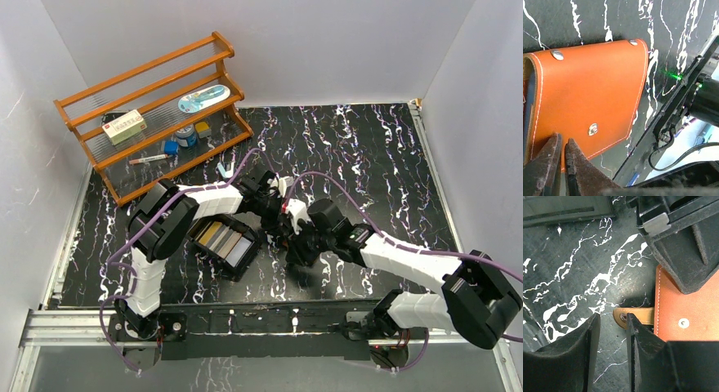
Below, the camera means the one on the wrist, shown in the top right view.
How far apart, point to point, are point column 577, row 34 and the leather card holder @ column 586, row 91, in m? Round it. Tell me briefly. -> Estimated: 0.03 m.
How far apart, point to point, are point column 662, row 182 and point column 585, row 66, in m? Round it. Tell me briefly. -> Estimated: 0.09 m.
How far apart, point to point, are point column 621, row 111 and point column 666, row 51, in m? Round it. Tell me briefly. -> Estimated: 0.11 m.
